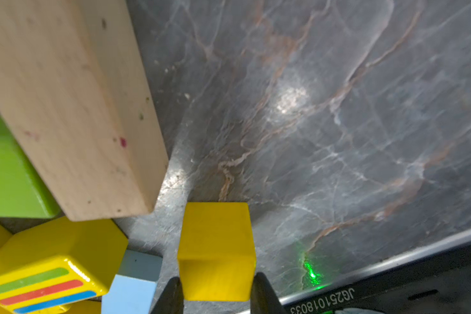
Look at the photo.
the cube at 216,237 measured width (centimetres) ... 3.1
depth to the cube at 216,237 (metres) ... 0.090
